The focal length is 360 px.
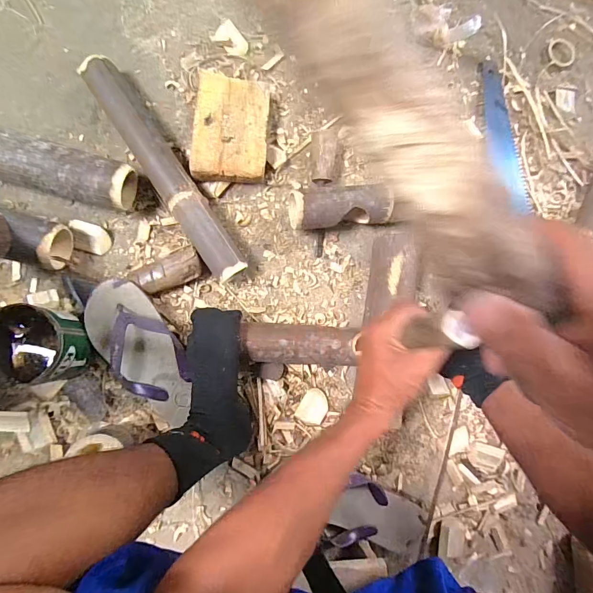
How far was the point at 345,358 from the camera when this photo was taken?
1.739 ft

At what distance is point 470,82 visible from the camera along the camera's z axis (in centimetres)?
67.3

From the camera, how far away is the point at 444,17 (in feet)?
2.039

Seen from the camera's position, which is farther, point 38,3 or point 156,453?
point 38,3

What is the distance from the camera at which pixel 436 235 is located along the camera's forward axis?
167 mm

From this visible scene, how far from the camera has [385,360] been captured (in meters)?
0.378

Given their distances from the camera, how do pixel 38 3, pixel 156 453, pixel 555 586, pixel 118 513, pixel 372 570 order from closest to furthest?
pixel 118 513 → pixel 156 453 → pixel 372 570 → pixel 38 3 → pixel 555 586

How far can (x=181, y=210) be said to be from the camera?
53.8cm

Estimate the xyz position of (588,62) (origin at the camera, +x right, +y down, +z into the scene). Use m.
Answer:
(0.570, -0.456, 0.707)

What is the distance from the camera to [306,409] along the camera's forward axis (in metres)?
0.589

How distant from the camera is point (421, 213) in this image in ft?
0.538

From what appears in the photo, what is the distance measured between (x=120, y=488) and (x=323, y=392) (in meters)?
0.335

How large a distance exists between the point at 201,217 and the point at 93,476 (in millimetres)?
354

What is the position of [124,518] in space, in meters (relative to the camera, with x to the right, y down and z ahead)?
(-0.153, 0.197, 0.321)

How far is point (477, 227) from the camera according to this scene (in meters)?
0.157

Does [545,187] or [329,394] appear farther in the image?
[545,187]

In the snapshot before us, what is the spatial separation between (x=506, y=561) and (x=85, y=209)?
0.911 meters

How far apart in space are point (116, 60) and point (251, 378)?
552 millimetres

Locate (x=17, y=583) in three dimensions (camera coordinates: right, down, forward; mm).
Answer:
(-184, 189, 239)

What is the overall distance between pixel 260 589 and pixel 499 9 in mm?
956

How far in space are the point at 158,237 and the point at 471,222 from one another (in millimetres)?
517

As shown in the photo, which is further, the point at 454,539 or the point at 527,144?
the point at 527,144

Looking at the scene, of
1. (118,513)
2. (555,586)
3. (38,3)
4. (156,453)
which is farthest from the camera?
(555,586)
